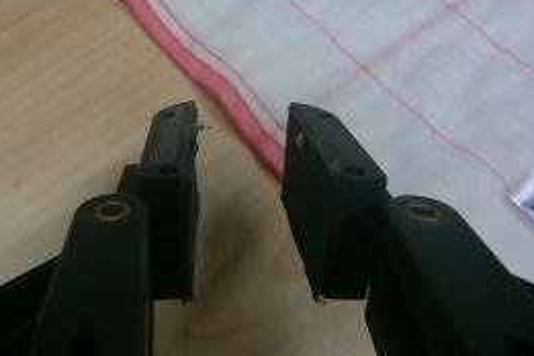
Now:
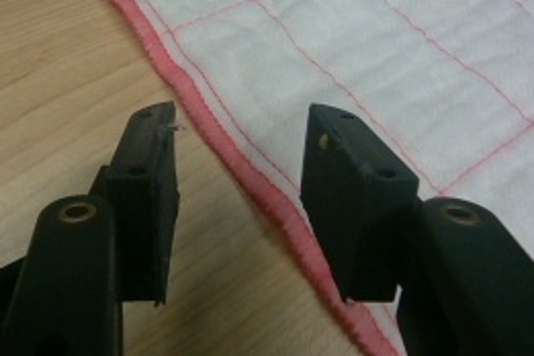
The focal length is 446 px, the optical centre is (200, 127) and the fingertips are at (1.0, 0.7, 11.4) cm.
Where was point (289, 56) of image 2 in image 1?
out of view
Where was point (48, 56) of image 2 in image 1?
out of view
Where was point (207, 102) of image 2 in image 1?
[157, 12]
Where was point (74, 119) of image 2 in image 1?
[38, 34]
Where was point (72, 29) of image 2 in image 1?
out of view
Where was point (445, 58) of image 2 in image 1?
out of view
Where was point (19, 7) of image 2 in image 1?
out of view
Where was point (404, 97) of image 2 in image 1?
out of view
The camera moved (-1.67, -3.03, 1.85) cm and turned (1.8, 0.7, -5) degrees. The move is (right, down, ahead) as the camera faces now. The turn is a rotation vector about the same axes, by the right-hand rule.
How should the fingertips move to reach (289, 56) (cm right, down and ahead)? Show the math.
In image 1: out of view, so can't triangulate
Estimated depth ≈ 15.7 cm
Right of the camera = (x - centre x) * depth / focal length = (289 - 200) * 15.7 / 446 = 3.1 cm
Down from the camera = (y - centre y) * depth / focal length = (56 - 127) * 15.7 / 446 = -2.5 cm
From the fingertips = (right, down, depth) - fingertips = (3.1, -2.5, 15.7) - (1.0, 0.7, 11.4) = (2.1, -3.2, 4.3) cm
Between the fingers? no
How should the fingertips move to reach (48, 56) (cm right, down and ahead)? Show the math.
In image 1: out of view, so can't triangulate
Estimated depth ≈ 15.0 cm
Right of the camera = (x - centre x) * depth / focal length = (48 - 200) * 15.0 / 446 = -5.1 cm
Down from the camera = (y - centre y) * depth / focal length = (56 - 127) * 15.0 / 446 = -2.4 cm
From the fingertips = (right, down, depth) - fingertips = (-5.1, -2.4, 15.0) - (1.0, 0.7, 11.4) = (-6.1, -3.1, 3.6) cm
Between the fingers? no
